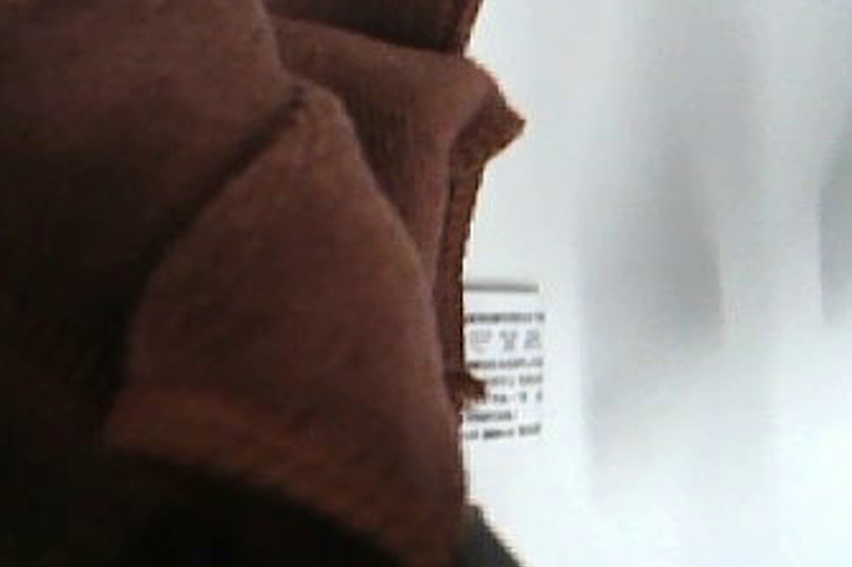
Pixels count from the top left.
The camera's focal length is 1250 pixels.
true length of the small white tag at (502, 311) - 1.0 inches
